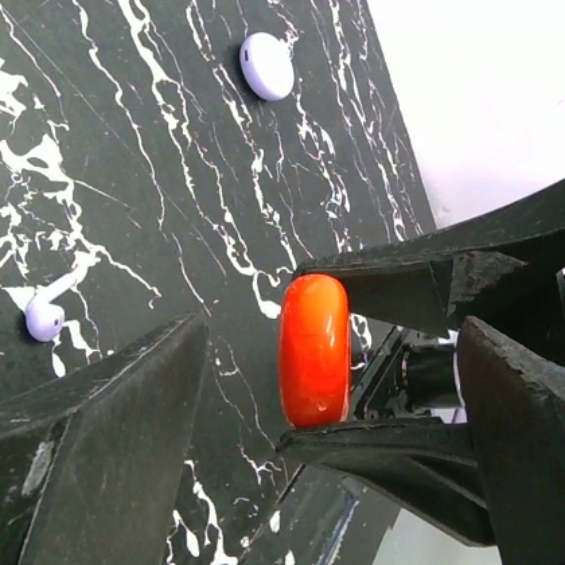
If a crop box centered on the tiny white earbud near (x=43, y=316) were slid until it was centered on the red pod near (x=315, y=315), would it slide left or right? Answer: right
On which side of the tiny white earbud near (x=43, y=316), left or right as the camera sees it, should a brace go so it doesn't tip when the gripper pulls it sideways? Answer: right
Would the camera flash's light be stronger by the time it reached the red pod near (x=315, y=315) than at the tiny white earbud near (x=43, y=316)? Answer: yes
